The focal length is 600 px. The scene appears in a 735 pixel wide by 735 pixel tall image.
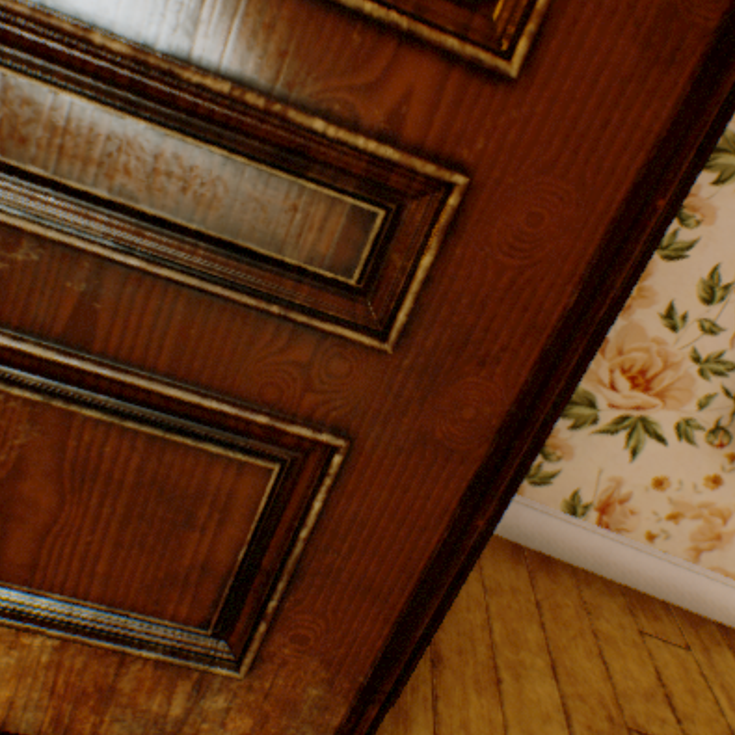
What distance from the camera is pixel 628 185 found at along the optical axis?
2.29 ft

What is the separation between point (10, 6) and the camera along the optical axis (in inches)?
21.7

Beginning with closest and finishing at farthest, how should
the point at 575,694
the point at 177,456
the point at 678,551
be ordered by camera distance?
1. the point at 177,456
2. the point at 575,694
3. the point at 678,551

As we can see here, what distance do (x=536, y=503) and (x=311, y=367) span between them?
4.72ft

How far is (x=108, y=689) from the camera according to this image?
1.05 metres

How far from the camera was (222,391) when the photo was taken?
0.80 metres

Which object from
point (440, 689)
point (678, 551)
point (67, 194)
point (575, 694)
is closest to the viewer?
point (67, 194)

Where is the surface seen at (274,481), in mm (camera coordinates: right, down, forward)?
(-131, 151, 865)

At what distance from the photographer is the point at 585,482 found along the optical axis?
1972 mm

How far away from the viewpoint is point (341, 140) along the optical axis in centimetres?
64

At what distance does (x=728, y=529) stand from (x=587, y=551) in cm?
44

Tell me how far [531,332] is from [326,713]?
0.75 meters

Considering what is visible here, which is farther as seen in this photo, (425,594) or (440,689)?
(440,689)

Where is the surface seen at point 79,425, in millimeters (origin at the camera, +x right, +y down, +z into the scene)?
(-381, 70, 799)

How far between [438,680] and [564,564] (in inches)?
29.6

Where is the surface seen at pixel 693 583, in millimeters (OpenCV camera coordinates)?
(1058, 679, 2095)

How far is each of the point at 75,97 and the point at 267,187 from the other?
0.23 m

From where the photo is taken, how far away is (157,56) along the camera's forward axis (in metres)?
0.59

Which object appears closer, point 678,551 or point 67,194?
point 67,194

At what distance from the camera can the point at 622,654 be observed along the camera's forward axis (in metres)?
1.83

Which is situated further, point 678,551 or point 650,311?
point 678,551

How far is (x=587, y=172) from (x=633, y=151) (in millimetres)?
58

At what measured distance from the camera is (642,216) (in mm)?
798
